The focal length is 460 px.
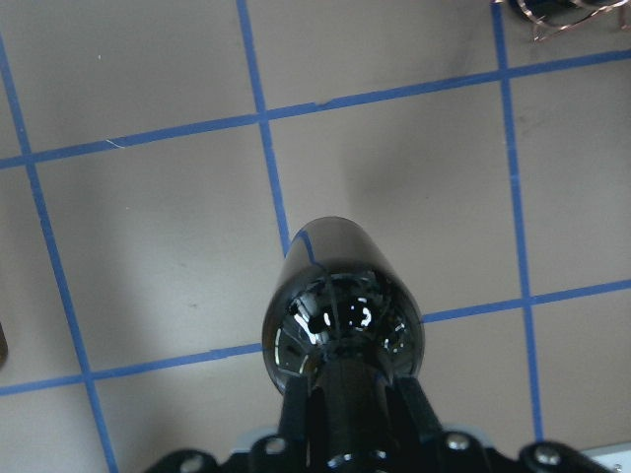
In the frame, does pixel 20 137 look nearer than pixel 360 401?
No

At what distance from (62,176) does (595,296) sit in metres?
0.575

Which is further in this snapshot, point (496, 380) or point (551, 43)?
point (496, 380)

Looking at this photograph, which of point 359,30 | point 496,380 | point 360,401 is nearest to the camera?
point 360,401

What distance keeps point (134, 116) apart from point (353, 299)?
0.361 metres

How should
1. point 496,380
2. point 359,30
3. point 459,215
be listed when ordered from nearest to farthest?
point 359,30
point 459,215
point 496,380

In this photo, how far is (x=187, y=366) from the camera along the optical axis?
49.8cm

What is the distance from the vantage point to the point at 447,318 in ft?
1.620

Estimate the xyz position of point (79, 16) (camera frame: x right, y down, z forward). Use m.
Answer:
(-0.234, -0.210, 0.437)

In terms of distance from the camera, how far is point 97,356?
494 millimetres

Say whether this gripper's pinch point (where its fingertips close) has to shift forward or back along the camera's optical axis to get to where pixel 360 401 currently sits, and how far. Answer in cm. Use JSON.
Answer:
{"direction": "back", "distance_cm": 2.5}

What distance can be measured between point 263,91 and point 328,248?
26.9 centimetres

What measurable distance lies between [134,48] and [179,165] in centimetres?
11.9

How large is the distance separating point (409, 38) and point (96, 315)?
432 millimetres

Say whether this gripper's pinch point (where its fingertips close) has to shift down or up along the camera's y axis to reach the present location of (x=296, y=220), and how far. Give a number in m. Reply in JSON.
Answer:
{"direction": "up", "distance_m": 0.074}

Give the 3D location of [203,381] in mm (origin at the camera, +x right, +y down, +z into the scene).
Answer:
(-130, 163, 501)

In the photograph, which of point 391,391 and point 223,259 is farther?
point 223,259

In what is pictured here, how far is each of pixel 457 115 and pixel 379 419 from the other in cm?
39.2

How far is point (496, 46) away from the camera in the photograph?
1.472 feet

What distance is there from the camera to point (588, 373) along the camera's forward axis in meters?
0.508

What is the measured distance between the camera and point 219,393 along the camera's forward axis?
0.504 metres

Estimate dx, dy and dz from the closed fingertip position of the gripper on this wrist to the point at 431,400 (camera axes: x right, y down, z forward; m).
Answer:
(0.112, 0.127, 0.350)

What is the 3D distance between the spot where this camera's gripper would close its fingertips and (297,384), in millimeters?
24

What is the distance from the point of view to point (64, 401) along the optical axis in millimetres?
503

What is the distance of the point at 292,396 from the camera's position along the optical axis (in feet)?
0.466

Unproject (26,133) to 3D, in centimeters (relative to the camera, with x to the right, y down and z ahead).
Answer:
(-29.6, -10.0, 45.4)

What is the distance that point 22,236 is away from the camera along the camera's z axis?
0.471 meters
